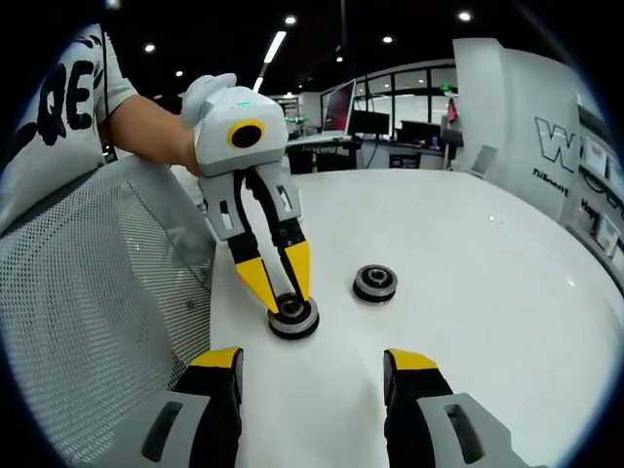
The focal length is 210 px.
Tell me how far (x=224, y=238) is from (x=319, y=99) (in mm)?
5032

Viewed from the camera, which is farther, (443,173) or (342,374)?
(443,173)

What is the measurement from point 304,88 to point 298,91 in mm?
155

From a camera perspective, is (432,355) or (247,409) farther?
(432,355)

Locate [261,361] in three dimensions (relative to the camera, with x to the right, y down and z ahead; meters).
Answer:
(-0.041, 0.087, 0.141)

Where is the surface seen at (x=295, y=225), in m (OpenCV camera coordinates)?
(-0.015, -0.019, 0.169)

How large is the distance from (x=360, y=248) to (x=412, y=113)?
12.285 feet

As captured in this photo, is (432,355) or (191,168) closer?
(432,355)

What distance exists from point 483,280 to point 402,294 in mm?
128

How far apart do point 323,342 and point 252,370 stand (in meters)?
0.061

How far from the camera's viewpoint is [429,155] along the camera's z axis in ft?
5.889

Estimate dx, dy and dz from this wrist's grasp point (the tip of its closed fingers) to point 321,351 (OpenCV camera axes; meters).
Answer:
(0.002, 0.019, 0.024)

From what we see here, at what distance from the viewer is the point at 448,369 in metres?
0.120

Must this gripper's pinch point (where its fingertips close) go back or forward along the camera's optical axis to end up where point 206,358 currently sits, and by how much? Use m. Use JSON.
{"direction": "back", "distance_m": 0.040}

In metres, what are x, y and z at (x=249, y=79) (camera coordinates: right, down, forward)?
(-1.316, -3.447, 2.989)

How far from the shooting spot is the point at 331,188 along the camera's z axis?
491 mm

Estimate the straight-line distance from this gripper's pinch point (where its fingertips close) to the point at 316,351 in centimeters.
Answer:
3.0

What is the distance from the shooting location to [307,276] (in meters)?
0.167

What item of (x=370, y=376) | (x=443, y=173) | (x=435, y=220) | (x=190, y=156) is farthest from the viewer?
(x=443, y=173)

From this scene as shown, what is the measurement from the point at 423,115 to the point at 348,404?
3.790 m

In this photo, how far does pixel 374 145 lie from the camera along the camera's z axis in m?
1.811

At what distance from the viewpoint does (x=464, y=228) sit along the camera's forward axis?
31.5 cm

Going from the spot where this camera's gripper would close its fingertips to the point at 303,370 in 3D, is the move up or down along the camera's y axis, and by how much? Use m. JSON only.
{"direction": "down", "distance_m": 0.028}

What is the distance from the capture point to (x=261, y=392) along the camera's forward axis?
11.9cm

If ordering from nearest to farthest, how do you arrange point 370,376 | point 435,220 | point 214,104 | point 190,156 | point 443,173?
point 214,104
point 370,376
point 190,156
point 435,220
point 443,173

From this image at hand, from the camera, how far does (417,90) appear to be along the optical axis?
2381mm

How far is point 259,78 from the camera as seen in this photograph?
295.8 cm
